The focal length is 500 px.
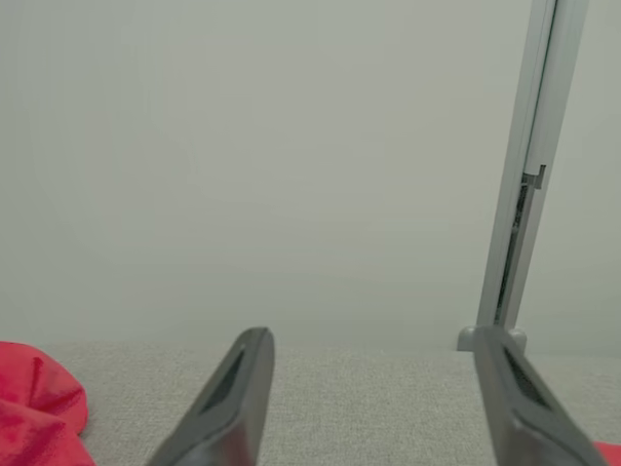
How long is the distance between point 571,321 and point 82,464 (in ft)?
2.467

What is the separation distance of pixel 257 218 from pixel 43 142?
0.958 feet

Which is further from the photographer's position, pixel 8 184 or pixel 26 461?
pixel 8 184

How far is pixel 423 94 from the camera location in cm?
69.1

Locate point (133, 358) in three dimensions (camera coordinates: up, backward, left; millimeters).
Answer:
(-106, -434, 147)

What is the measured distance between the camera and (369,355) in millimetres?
442

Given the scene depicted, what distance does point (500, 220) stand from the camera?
0.730 meters

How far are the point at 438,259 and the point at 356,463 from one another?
1.640 feet

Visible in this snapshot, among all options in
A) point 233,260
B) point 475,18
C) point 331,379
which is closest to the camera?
point 331,379

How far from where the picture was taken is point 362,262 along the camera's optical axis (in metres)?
0.758

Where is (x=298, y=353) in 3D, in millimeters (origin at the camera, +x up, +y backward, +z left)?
(-107, -444, 11)

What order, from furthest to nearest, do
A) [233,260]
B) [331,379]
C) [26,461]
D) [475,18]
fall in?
[233,260] > [475,18] > [331,379] > [26,461]

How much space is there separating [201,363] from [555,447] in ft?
1.265

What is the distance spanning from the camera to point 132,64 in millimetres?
704

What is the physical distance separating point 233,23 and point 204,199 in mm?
229

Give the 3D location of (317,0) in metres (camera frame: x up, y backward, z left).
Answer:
(0.285, -0.670, -0.012)

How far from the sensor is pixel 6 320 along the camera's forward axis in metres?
0.820

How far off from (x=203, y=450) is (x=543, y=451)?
0.166 ft

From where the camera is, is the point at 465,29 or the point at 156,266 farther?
the point at 156,266

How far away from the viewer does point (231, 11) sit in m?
0.680

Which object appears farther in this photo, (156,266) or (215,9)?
(156,266)

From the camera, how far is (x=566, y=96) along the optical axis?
675 mm

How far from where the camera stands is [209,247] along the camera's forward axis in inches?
30.16
